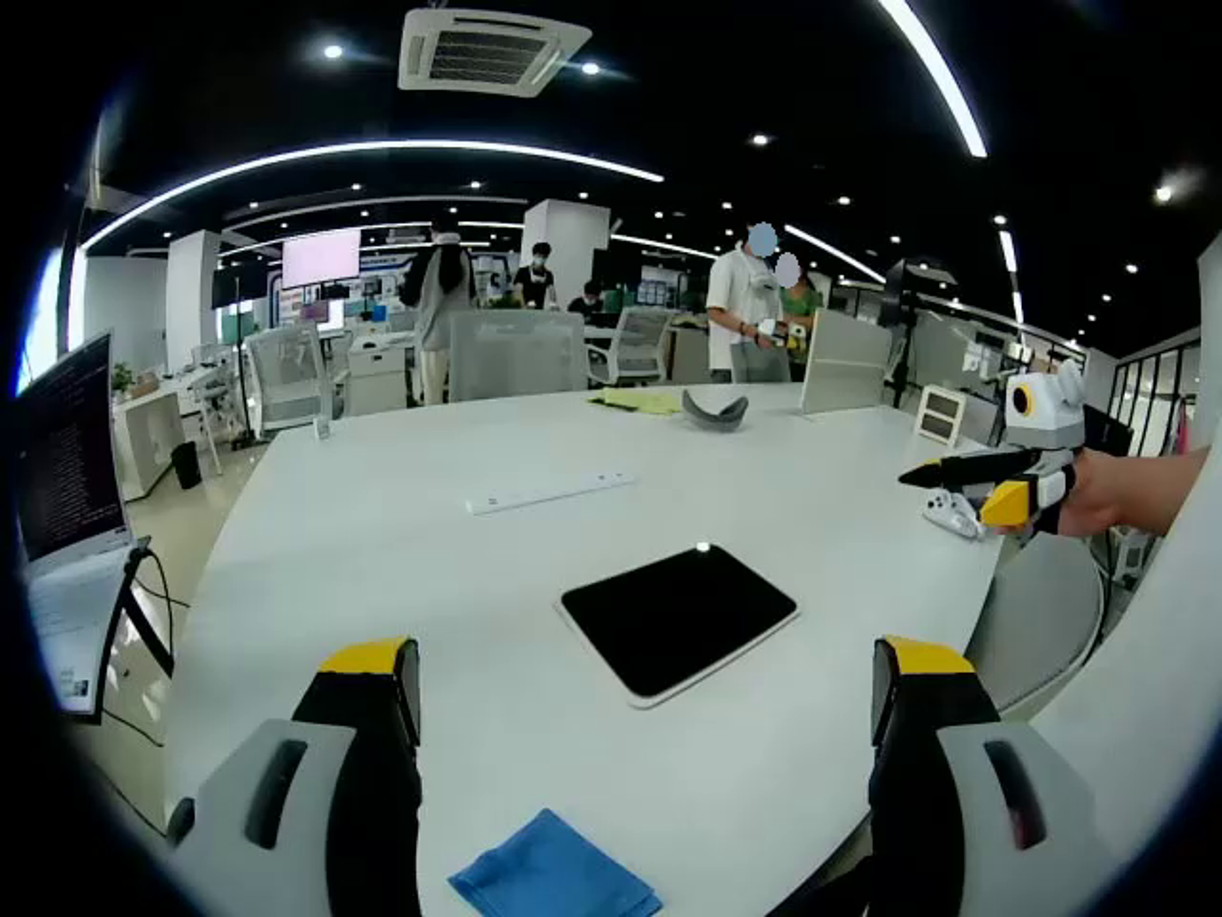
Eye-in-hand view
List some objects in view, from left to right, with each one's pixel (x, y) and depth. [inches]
- monitor: [314, 310], 77.4 in
- gray office chair: [493, 352], 45.8 in
- white power strip: [503, 501], 23.4 in
- gray office chair: [634, 354], 114.6 in
- black tablet: [663, 625], 15.3 in
- gray curved object: [728, 419], 39.1 in
- gray office chair: [751, 363], 70.4 in
- white framed device: [940, 417], 47.8 in
- white game controller: [946, 509], 24.2 in

